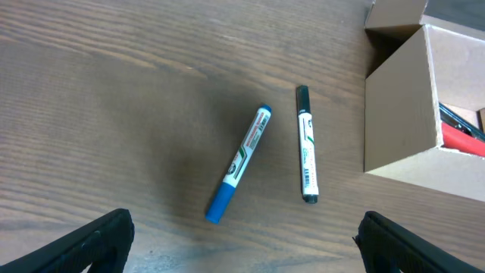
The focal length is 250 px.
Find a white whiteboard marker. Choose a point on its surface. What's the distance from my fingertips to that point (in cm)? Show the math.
Where the fingertips would meet: pixel (241, 224), depth ≈ 9.5 cm
White whiteboard marker: pixel (245, 152), depth ≈ 25.9 cm
Ahead = object depth - fingertip depth = 25.9 - 9.5 = 16.4 cm
Right of the fingertips ≈ 0.2 cm
Down from the fingertips ≈ -1.8 cm
Straight-line distance = √(ahead² + right² + down²) = √(16.4² + 0.2² + (-1.8)²) = 16.5 cm
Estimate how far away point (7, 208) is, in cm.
22.2
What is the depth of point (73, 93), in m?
0.269
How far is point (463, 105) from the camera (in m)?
0.339
